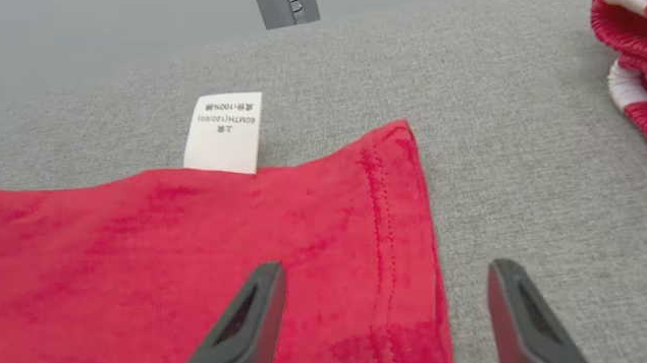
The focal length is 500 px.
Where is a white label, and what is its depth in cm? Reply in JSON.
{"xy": [223, 123], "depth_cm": 18.3}
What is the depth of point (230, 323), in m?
0.09
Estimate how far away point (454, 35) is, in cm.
26.3
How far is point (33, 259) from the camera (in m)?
0.17
